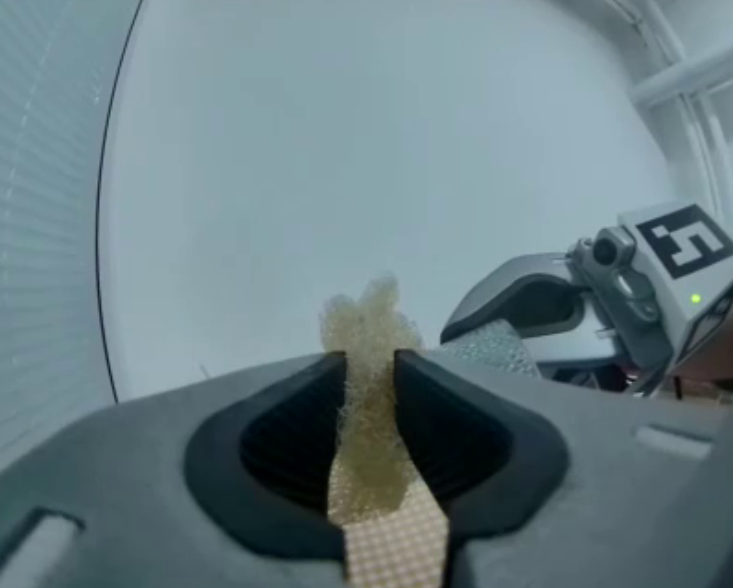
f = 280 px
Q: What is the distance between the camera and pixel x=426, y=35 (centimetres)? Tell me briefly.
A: Along the camera's viewing axis, pixel x=426, y=35 is 76.8 cm out.
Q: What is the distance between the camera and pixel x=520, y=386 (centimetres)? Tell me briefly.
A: Along the camera's viewing axis, pixel x=520, y=386 is 7.4 cm out.
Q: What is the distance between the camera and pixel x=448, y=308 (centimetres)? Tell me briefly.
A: Along the camera's viewing axis, pixel x=448, y=308 is 85.2 cm out.
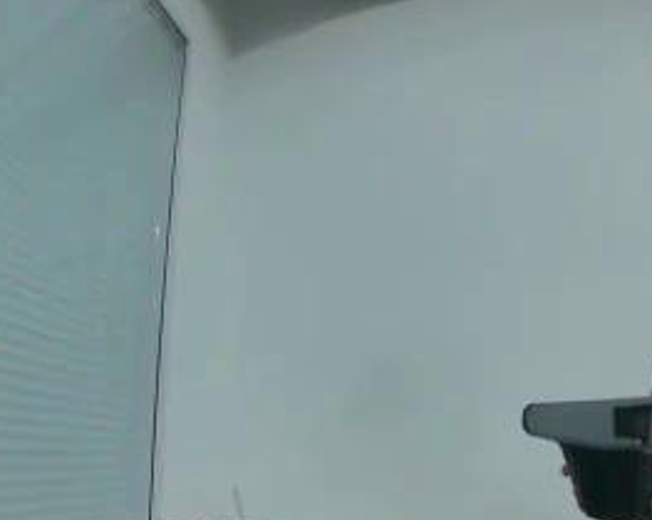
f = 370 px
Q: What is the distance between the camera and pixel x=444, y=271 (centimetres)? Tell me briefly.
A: Along the camera's viewing axis, pixel x=444, y=271 is 98.6 cm out.
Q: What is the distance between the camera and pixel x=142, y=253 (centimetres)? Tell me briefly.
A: Along the camera's viewing axis, pixel x=142, y=253 is 73.5 cm out.
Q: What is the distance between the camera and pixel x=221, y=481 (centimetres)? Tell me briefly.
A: Along the camera's viewing axis, pixel x=221, y=481 is 80.7 cm out.
